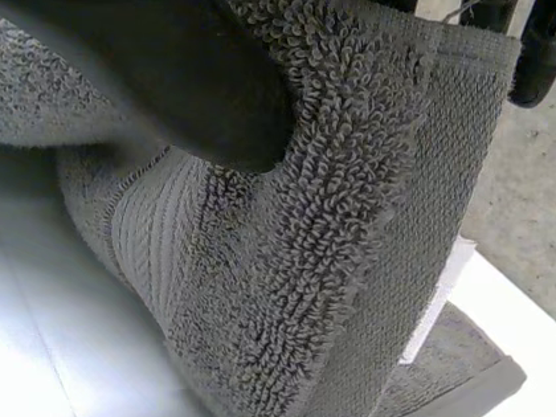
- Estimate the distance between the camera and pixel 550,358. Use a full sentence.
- From where the picture was taken, pixel 550,358 is about 48.2 cm away.
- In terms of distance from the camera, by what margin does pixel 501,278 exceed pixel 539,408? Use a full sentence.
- Relative to the camera, pixel 501,278 is deeper than pixel 539,408 by 18.5 cm.
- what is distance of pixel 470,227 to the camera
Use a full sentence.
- In camera coordinates, pixel 470,227 has a depth of 63.9 cm.
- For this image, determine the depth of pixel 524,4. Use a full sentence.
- The range from the camera to pixel 524,4 is 61.4 cm.
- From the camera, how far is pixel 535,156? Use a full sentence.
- The image puts pixel 535,156 at a depth of 59.1 cm.
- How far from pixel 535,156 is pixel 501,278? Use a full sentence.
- The distance from pixel 501,278 to pixel 535,156 is 14.9 cm.
